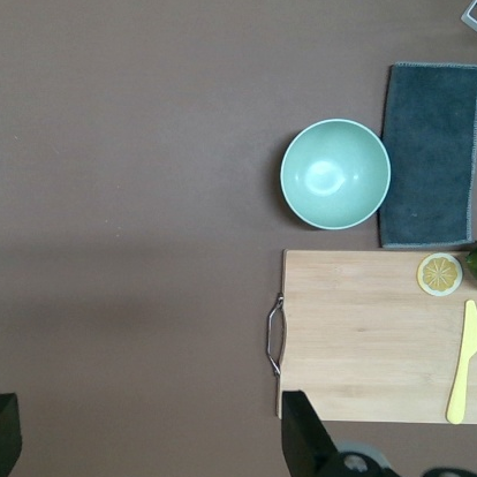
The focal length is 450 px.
Would the cutting board near (371, 343) mostly fit inside a crop of the image's left half?
A: yes B: no
Answer:
B
Starting from the middle of the photo, should the arm slide left or right to touch the green bowl near (335, 166)?
A: left B: right
Answer:
B
A puck slides from the green bowl near (335, 166) horizontally toward the left border of the image. Will it go over the image's central vertical line?
A: yes B: no
Answer:
A
With x growing to the right, is centre_x minus the cutting board near (371, 343)'s x less than zero?
A: no B: yes
Answer:
B
